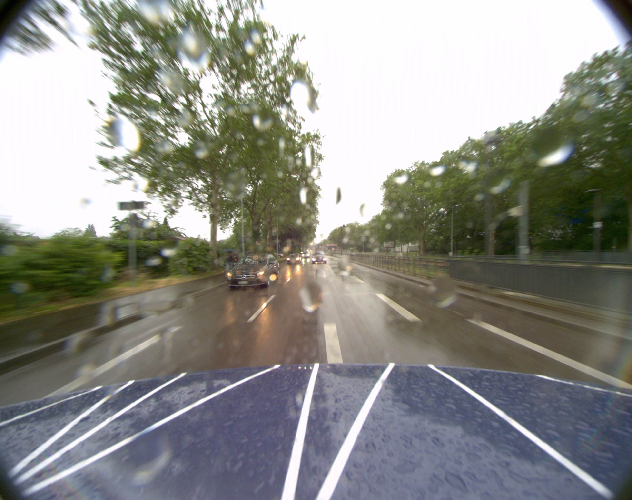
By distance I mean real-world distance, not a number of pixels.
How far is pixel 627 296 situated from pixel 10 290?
12467 mm

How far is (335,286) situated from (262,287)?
326 centimetres

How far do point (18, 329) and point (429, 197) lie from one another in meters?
46.6

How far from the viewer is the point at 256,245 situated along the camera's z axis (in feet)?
88.3

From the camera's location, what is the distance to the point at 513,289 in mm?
5753

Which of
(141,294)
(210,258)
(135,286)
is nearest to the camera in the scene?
(141,294)

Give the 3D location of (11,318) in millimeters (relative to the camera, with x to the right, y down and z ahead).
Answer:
(-7173, 1541, 5199)

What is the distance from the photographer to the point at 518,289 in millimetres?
5561

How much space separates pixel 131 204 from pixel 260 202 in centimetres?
2975

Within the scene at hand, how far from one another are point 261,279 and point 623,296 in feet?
31.5

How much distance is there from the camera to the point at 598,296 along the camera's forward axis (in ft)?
13.3

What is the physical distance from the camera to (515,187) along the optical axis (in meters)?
25.0

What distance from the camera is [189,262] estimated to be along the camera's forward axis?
41.8 ft

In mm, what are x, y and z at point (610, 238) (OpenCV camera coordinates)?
(36626, -1715, 27680)

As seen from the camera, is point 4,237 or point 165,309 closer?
point 165,309

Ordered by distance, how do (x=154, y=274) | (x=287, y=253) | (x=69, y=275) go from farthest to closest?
(x=287, y=253), (x=154, y=274), (x=69, y=275)

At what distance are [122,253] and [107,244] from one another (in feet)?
3.00

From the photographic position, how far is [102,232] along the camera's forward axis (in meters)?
33.9

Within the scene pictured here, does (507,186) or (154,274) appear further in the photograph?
(507,186)

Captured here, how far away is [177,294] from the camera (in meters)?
8.77

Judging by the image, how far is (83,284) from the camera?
682 cm

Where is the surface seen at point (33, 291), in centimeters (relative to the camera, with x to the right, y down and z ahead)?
(-757, 104, 592)

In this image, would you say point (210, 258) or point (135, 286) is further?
point (210, 258)
